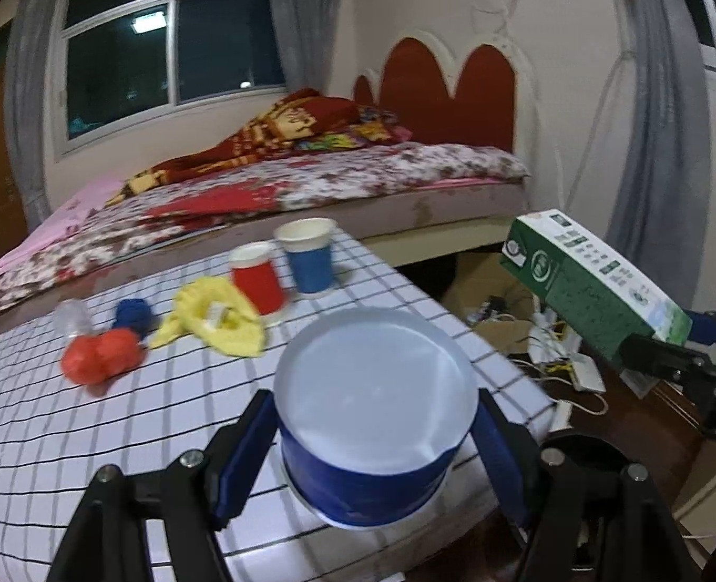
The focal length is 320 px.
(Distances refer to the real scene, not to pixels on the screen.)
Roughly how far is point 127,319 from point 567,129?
1.149 meters

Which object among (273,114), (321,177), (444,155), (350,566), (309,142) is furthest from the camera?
(273,114)

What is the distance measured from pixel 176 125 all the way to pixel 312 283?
1898 millimetres

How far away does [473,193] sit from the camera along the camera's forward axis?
84.1 centimetres

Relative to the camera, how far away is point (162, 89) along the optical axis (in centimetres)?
145.0

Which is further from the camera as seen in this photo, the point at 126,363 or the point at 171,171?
the point at 171,171

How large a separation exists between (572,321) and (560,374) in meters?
0.799

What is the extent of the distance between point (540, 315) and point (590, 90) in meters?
0.774

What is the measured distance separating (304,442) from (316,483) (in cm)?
2.4

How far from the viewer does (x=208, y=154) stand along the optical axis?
4.513 feet

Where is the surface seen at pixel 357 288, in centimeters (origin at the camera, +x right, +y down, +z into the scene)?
(-0.1, -0.3, 39.9)

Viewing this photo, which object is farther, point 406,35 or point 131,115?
point 131,115

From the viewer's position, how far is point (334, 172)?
73.9cm

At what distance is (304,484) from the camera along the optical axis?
0.332 feet

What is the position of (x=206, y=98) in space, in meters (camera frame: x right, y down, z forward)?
(-0.960, -1.221, 1.601)

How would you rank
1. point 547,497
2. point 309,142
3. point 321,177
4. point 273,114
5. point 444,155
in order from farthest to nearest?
point 273,114 → point 309,142 → point 444,155 → point 321,177 → point 547,497

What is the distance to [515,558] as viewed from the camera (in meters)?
0.379

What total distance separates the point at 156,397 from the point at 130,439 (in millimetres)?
54

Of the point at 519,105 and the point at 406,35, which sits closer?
the point at 519,105

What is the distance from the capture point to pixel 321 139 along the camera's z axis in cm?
133.9

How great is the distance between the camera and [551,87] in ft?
2.394

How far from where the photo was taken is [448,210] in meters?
0.830

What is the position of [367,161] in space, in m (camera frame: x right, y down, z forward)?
(0.025, -0.360, 0.845)
